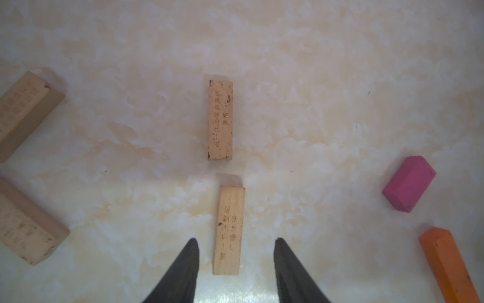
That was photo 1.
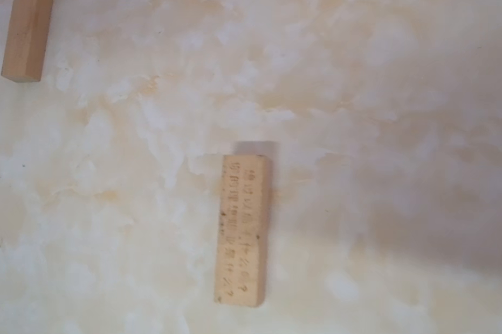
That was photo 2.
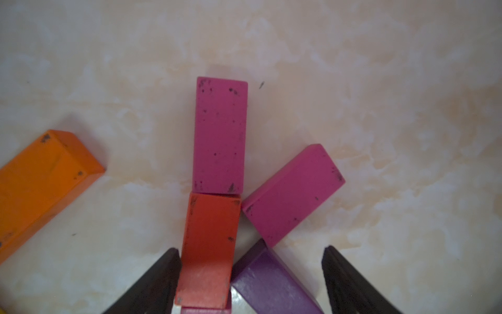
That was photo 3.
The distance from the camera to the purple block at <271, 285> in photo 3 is 10.6 centimeters.
